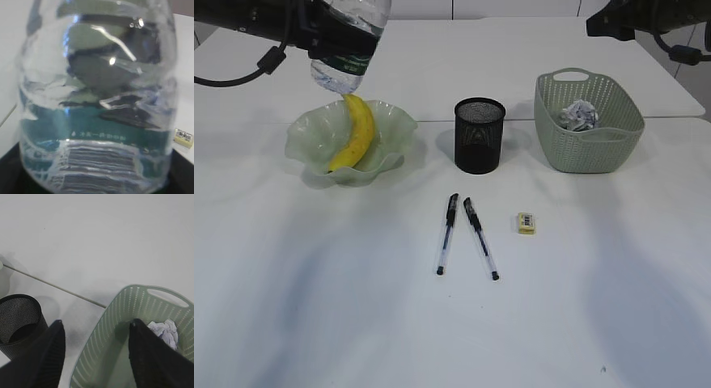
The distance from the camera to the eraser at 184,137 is 41.8 centimeters.
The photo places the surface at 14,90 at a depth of 48.0 centimeters.
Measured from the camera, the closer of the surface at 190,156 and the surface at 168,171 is the surface at 168,171.
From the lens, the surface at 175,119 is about 45.2 centimeters away.
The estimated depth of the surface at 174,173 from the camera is 8.2 centimeters.
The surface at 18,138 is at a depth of 40.7 centimeters.
